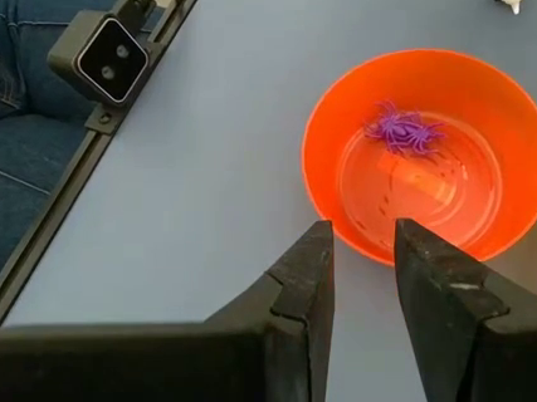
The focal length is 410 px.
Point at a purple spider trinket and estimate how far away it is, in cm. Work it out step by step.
Position in the image: (398, 127)
Endpoints: (395, 152), (413, 113)
Size in pixels = √((413 - 395)² + (152 - 113)²) = 43 px
Physical size ≈ 2.6 cm
Depth = focal length · physical size / size in pixels = 410 · 2.6 / 43 = 24.8 cm
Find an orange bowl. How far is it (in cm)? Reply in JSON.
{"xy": [470, 189], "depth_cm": 22.7}
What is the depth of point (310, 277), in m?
0.07
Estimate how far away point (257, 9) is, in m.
0.31
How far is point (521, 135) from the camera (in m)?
0.21
